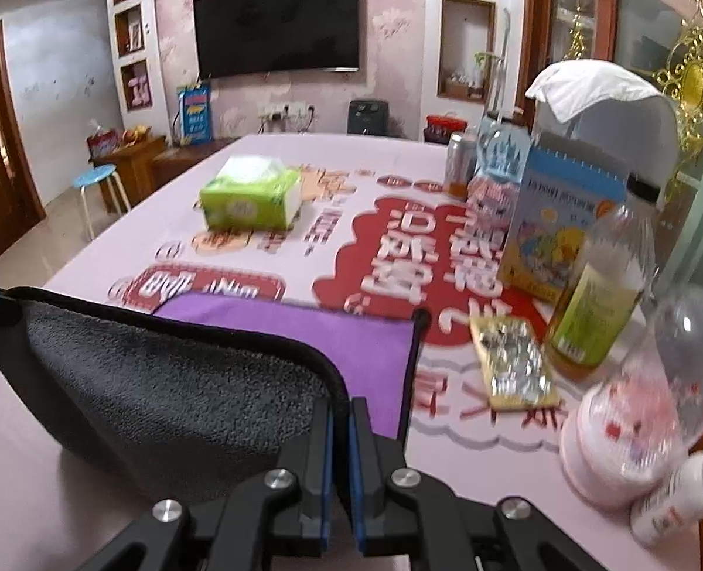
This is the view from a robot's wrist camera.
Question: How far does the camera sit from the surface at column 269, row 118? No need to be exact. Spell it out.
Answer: two hundred seventeen centimetres

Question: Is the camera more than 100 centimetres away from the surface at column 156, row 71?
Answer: yes

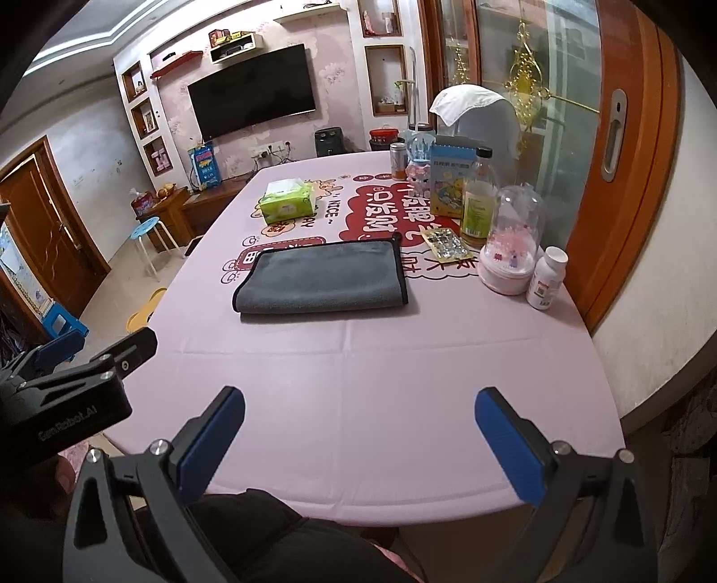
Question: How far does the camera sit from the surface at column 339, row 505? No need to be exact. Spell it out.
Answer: twenty-five centimetres

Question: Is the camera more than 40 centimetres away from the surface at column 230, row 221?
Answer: yes

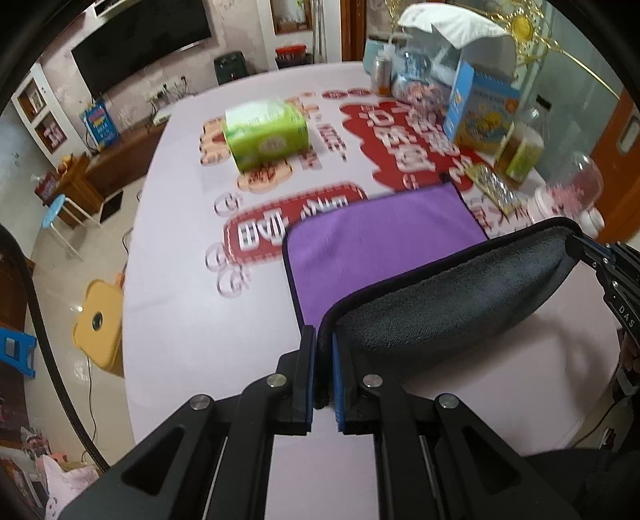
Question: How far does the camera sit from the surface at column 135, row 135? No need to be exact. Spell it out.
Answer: one hundred thirty-two centimetres

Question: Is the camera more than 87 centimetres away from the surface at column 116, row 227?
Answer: yes

